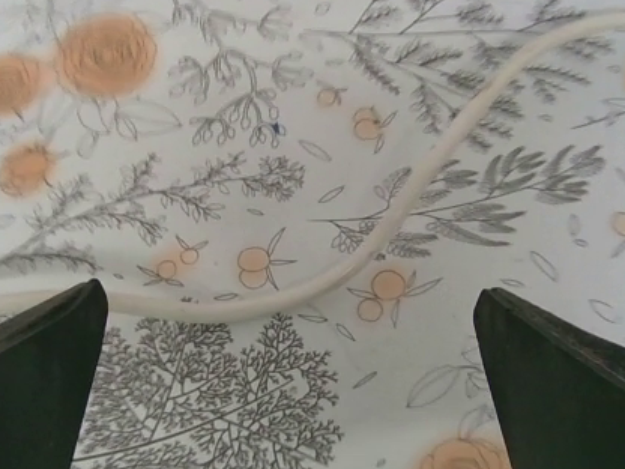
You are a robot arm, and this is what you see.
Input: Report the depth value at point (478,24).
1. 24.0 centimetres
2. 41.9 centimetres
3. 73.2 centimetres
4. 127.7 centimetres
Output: 1. 24.0 centimetres
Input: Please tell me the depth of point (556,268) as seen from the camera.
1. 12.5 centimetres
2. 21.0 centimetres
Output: 2. 21.0 centimetres
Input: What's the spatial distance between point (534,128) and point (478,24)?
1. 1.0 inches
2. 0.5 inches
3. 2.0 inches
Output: 3. 2.0 inches
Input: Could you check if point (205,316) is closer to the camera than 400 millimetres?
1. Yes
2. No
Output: 1. Yes
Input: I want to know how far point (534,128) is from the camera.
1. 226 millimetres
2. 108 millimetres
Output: 1. 226 millimetres
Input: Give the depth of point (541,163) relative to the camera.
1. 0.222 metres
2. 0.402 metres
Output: 1. 0.222 metres
